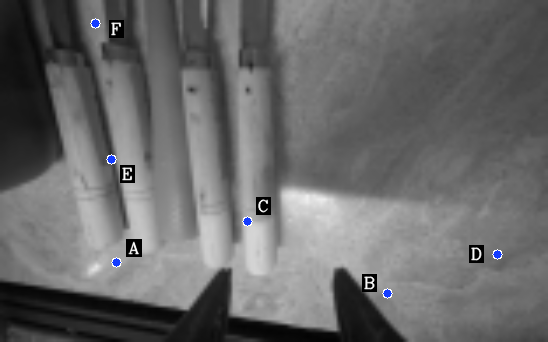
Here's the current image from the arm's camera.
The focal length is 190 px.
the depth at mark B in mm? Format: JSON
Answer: {"result_mm": 154}
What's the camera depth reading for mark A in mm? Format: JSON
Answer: {"result_mm": 189}
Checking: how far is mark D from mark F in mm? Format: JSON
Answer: {"result_mm": 304}
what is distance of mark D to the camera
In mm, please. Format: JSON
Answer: {"result_mm": 132}
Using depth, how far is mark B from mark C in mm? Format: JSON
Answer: {"result_mm": 127}
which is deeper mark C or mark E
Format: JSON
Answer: {"result": "mark E"}
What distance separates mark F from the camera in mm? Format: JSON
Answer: {"result_mm": 124}
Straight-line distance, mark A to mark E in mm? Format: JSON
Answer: {"result_mm": 104}
